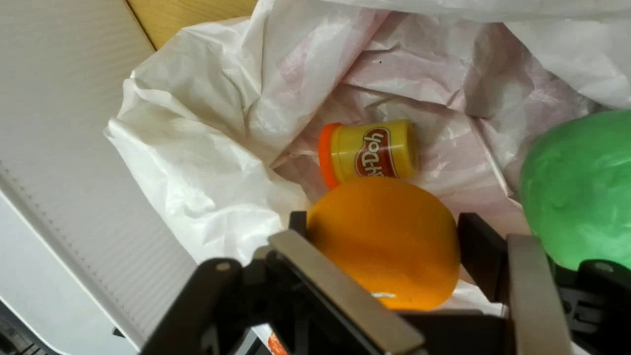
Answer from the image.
Input: Please compare the spot at pixel <447, 170> and the spot at pixel <575, 186> and say which is nearer to the camera.
Output: the spot at pixel <575, 186>
Input: distance from the spot at pixel <473, 241> to the green ball at <581, 192>?
Output: 47 millimeters
Input: How far does the camera sit from the spot at pixel <84, 321>?
Output: 458 millimeters
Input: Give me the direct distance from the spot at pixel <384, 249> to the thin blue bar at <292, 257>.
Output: not visible
Input: Is it the case that the spot at pixel <499, 69> is closer to the camera than the Play-Doh tub?
Output: yes
